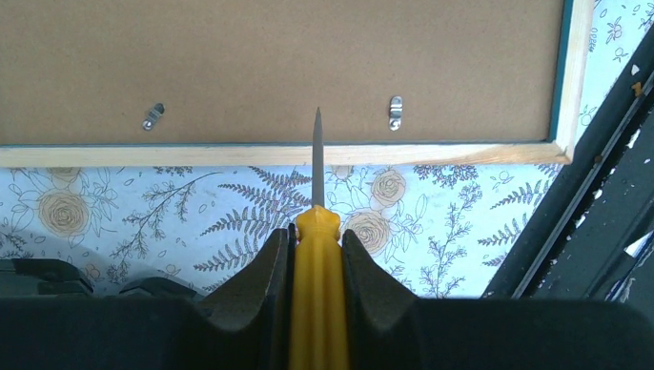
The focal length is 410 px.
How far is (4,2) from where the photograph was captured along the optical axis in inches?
10.63

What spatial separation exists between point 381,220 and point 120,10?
0.785 ft

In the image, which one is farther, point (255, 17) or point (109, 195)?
point (109, 195)

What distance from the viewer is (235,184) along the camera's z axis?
1.031 feet

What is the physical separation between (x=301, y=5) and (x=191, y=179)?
15.1 centimetres

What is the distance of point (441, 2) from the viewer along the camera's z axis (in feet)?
0.911

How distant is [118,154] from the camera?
0.965 feet

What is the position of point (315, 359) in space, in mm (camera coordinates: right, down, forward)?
(-3, 37, 86)

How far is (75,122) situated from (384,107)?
223 mm

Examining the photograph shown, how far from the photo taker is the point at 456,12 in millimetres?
280

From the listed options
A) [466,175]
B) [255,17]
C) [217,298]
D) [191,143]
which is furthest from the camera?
[466,175]

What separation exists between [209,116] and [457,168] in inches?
7.44

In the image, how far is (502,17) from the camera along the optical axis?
282 mm

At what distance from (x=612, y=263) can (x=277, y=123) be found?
29.6 cm

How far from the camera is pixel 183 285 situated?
323 millimetres

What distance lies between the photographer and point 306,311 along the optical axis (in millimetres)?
100

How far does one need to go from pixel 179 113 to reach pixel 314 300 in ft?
0.754

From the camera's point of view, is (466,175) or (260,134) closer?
(260,134)

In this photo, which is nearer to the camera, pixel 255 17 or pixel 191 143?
pixel 255 17

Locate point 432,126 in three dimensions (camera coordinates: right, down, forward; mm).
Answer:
(76, -43, 298)

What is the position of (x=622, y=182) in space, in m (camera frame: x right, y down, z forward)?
(0.232, -0.002, 0.321)

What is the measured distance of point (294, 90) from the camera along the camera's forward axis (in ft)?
0.946

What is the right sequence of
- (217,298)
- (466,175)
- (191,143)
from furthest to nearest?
(466,175) > (191,143) > (217,298)
